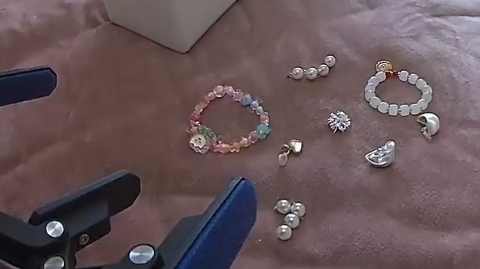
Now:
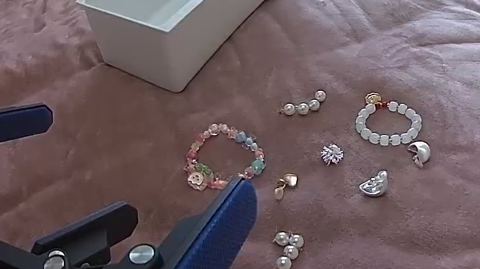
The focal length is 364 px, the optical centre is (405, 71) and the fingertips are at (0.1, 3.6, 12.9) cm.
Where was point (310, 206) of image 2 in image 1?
[314, 174]
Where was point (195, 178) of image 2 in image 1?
[197, 141]
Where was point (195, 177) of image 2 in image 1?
[197, 139]
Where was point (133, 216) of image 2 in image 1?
[135, 184]
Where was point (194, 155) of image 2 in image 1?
[197, 117]
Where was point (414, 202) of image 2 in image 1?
[420, 175]
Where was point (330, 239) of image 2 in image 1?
[333, 210]
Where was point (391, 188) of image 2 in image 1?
[398, 160]
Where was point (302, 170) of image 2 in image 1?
[308, 136]
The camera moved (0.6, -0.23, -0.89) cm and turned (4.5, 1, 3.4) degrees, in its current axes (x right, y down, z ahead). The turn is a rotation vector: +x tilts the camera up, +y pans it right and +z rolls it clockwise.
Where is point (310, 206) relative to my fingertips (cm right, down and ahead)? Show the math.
Match in image 1: (314, 174)
Lens distortion: too large to triangulate
Depth by eye ≈ 28.6 cm
Right of the camera ≈ -8.1 cm
Down from the camera ≈ 11.4 cm
Offset = (right, down, depth) − fingertips = (-8.1, 11.4, 28.6) − (0.1, 3.6, 12.9) = (-8.2, 7.8, 15.7) cm
Would closing now pinch that exact spot? no
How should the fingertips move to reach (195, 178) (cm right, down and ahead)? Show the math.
Match in image 1: (197, 141)
Lens distortion: too large to triangulate
Depth by eye ≈ 28.0 cm
Right of the camera ≈ -19.0 cm
Down from the camera ≈ 9.7 cm
Offset = (right, down, depth) − fingertips = (-19.0, 9.7, 28.0) − (0.1, 3.6, 12.9) = (-19.1, 6.1, 15.1) cm
Would closing now pinch that exact spot? no
